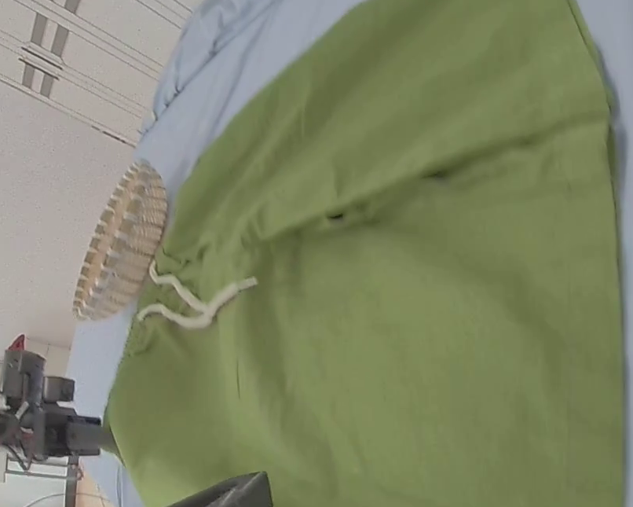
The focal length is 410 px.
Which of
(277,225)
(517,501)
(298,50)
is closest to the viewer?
(517,501)

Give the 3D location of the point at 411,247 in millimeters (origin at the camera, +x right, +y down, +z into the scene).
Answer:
(50, -3, 213)

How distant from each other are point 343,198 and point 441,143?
0.219 feet

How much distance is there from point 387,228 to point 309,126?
14.6 centimetres

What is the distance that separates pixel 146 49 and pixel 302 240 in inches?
73.24

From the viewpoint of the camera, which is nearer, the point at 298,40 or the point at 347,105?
the point at 347,105

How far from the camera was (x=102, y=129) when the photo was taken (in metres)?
2.404

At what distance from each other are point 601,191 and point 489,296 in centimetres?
6.7

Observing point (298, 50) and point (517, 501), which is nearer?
point (517, 501)

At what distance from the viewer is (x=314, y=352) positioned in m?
0.249

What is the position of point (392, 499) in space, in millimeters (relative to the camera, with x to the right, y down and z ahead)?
(30, 115, 170)

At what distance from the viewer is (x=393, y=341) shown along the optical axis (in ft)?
0.667

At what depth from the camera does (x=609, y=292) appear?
124 mm

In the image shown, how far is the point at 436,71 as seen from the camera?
0.236 meters

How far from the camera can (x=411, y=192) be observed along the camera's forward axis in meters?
0.216

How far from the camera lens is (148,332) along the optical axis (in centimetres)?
43.6

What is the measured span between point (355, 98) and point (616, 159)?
0.709 feet

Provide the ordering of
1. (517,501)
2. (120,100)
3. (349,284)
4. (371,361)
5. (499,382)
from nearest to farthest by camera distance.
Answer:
1. (517,501)
2. (499,382)
3. (371,361)
4. (349,284)
5. (120,100)

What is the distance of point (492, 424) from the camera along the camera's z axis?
14.6cm

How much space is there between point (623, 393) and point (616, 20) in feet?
0.646

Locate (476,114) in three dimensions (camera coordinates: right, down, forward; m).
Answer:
(0.079, -0.073, 0.193)

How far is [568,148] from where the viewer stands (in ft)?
0.485

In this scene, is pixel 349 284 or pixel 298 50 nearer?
pixel 349 284
